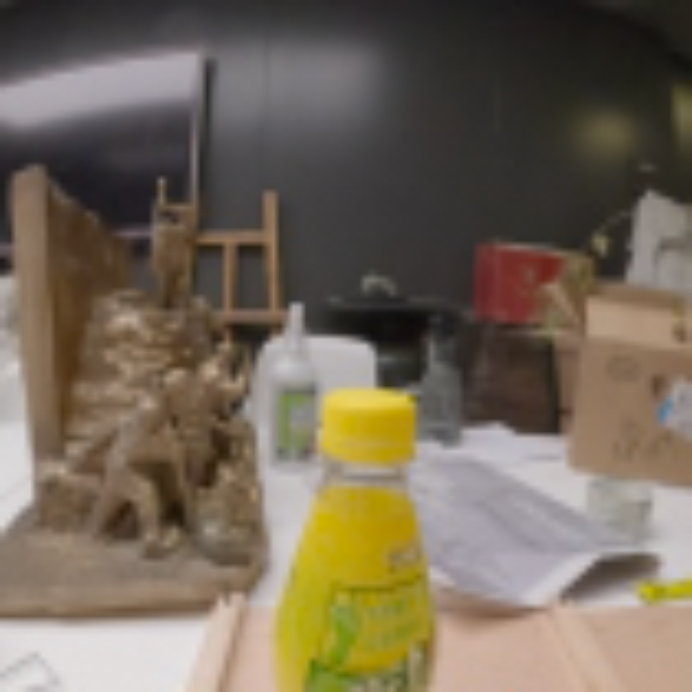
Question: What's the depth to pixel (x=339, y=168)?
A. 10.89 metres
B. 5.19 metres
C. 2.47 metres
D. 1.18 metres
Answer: C.

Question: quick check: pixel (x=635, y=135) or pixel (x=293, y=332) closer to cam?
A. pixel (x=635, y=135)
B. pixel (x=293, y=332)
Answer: B.

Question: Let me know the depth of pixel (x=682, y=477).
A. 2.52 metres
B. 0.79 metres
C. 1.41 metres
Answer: B.

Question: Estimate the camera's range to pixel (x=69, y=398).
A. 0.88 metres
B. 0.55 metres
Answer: B.

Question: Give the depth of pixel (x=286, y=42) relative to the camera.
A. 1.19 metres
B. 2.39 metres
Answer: B.

